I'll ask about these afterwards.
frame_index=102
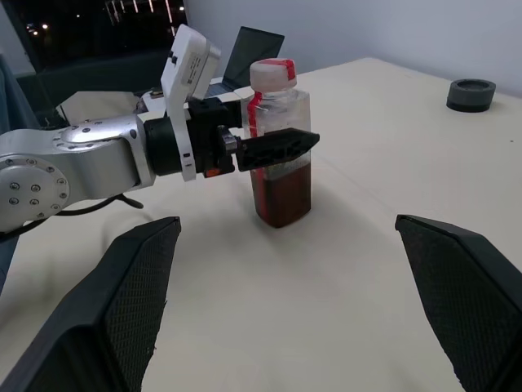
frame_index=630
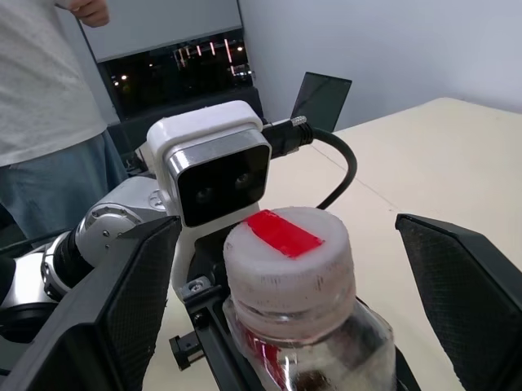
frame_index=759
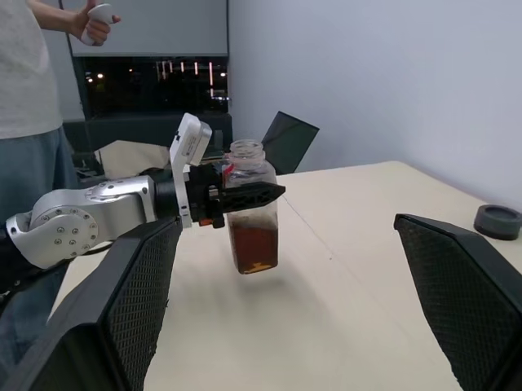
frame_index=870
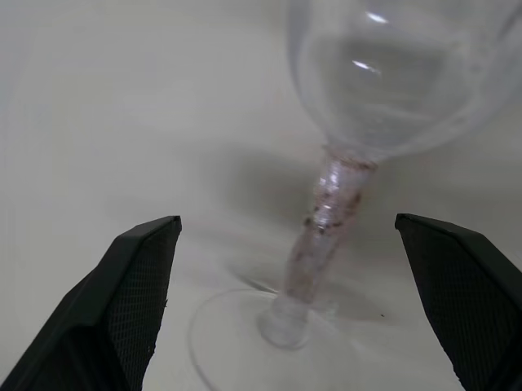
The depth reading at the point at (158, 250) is 0.083 metres.
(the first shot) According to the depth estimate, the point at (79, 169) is 0.234 metres from the camera.
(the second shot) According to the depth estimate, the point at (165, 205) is 0.141 metres from the camera.
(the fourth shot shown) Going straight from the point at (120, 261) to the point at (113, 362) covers 0.019 metres.
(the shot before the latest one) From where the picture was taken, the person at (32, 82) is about 0.721 metres away.
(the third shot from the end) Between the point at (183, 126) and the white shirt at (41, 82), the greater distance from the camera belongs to the white shirt at (41, 82).
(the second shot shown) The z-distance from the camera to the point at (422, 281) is 0.089 metres.
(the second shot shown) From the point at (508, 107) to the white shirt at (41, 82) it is 0.994 metres.
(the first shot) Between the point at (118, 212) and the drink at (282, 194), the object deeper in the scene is the point at (118, 212).
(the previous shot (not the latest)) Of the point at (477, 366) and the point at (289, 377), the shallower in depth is the point at (477, 366).
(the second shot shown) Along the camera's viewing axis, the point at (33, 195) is 0.737 metres out.
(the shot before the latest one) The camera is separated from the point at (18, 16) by 0.702 metres.
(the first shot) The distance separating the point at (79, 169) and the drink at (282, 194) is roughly 0.174 metres.
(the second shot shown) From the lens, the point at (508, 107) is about 0.628 metres away.
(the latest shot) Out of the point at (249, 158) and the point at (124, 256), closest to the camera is the point at (124, 256).
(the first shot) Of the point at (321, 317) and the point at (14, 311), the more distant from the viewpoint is the point at (14, 311).
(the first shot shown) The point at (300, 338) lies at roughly 0.237 metres from the camera.
